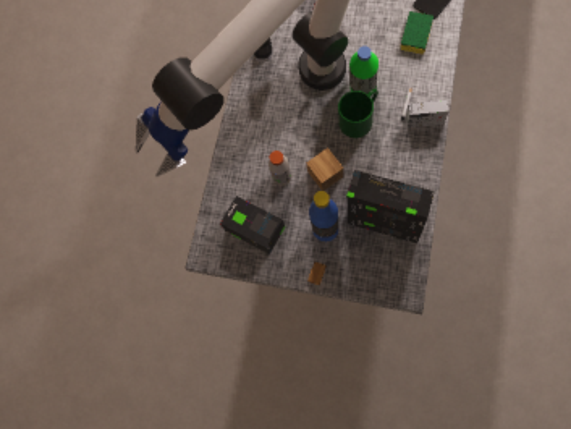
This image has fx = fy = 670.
The bottle at (324, 217) lies at roughly 1.4 m from the camera.
As for the box at (253, 225) and pixel (178, 117), the farther away is the box at (253, 225).
The depth of pixel (403, 196) is 1.3 m.
Straight-line distance, the bottle at (324, 217) to pixel (495, 102): 1.3 m.
In camera coordinates, pixel (505, 49) has a depth of 2.4 m.
Taking depth into account, pixel (397, 413) and pixel (403, 196) are 1.1 m apart.
